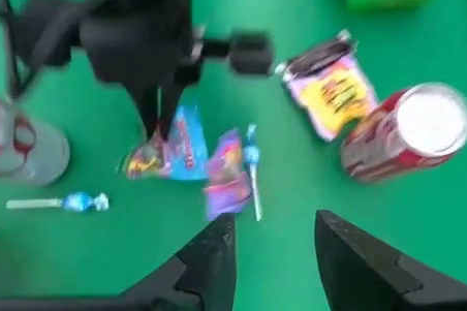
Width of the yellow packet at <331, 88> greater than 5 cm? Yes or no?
yes
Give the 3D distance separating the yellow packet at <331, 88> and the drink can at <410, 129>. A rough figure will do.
~5 in
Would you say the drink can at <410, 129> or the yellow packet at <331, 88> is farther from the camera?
Farther: the yellow packet
